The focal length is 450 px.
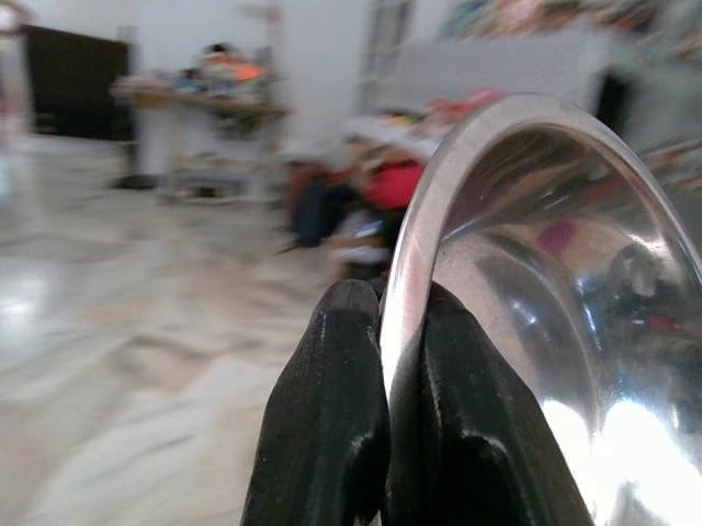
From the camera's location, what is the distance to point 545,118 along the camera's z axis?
4.47 inches

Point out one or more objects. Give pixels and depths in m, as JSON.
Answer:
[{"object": "large steel plate", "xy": [548, 274], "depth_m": 0.166}]

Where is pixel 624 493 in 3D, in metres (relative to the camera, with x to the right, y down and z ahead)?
(0.095, 0.080, 0.157)

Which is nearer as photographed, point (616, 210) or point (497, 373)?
point (497, 373)

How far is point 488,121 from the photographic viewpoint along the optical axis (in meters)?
0.100

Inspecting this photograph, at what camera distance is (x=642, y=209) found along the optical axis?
6.16 inches

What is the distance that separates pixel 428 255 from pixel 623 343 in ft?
0.426

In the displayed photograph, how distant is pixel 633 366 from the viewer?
0.548 ft

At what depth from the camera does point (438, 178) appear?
0.285 ft

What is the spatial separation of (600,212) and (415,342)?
0.121 metres

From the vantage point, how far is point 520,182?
0.139m

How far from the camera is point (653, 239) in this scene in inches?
6.34

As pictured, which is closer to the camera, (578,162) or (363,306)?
(363,306)

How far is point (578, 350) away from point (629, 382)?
2.2cm

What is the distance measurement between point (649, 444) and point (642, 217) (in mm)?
81

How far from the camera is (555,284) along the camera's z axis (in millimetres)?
167

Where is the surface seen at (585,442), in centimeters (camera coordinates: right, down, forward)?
(8.4, 6.4, 16.3)

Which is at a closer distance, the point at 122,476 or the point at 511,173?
the point at 511,173
